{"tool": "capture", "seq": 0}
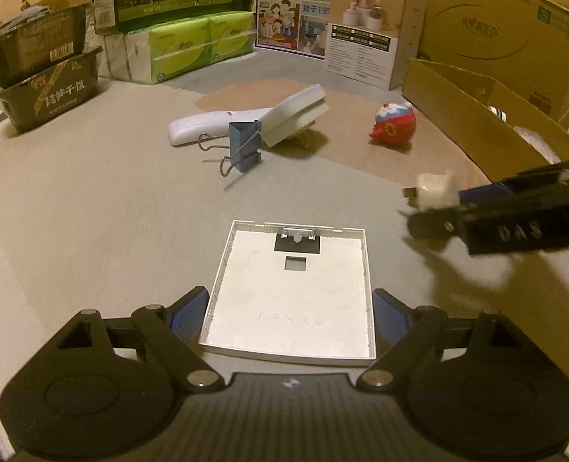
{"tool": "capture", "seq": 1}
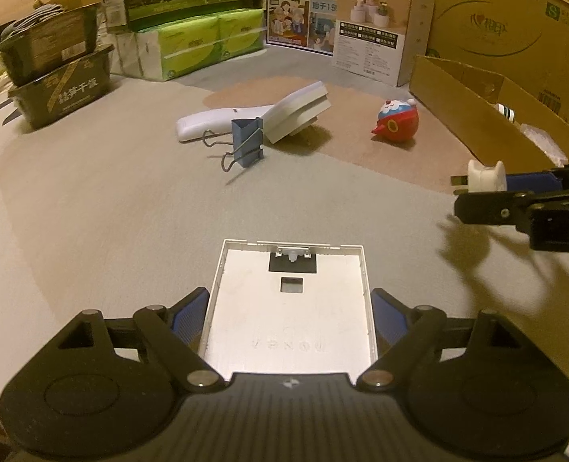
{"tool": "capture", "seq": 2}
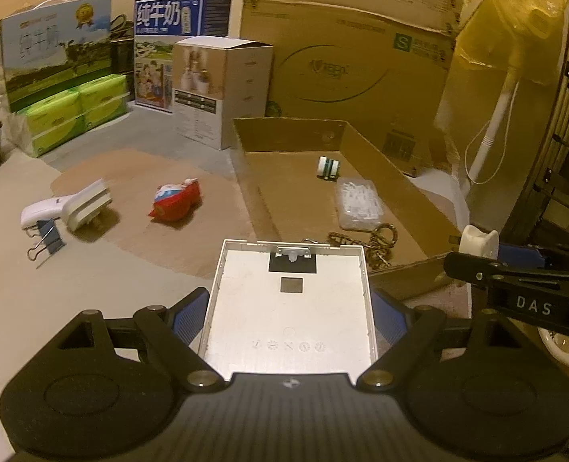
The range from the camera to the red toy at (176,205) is 331 millimeters.
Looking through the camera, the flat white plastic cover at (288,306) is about 151 millimeters away.
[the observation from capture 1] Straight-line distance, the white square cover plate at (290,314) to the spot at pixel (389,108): 235 millimeters.
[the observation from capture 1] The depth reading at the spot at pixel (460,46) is 408 millimeters.
